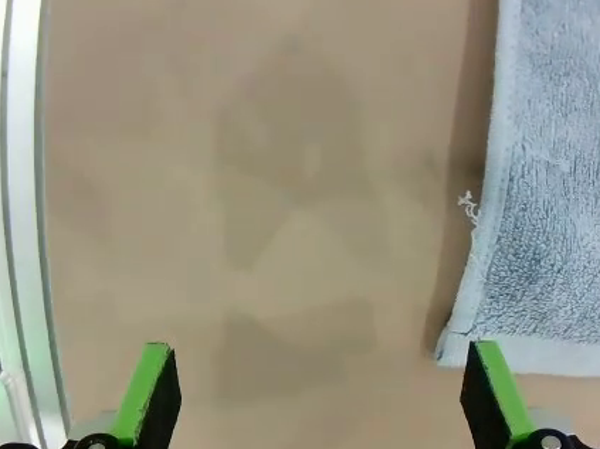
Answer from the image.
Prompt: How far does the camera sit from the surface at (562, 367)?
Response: Approx. 18.0 centimetres.

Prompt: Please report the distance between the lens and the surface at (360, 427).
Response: Approx. 19.2 centimetres.

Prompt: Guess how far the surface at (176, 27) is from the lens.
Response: Approx. 15.3 centimetres.

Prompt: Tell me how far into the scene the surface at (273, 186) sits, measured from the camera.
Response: Approx. 16.6 centimetres.

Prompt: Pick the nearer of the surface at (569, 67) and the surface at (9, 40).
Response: The surface at (569, 67).

